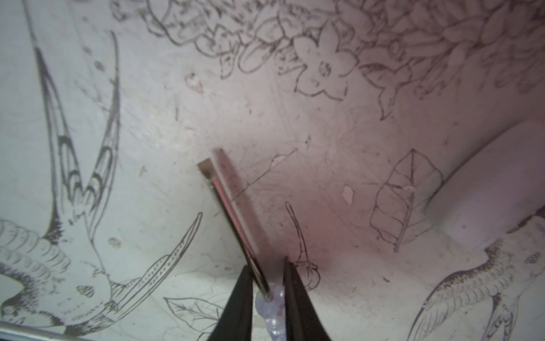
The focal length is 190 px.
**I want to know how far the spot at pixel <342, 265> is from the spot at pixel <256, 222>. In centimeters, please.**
Close to 5.0cm.

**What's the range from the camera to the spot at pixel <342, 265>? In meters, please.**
It's roughly 0.097m from the lens.

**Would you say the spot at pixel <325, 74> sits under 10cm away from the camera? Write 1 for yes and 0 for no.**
1

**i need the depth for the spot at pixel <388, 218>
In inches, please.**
Looks like 3.4in.

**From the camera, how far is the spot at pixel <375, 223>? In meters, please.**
It's about 0.088m away.

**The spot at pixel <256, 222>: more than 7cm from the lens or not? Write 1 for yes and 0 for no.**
1

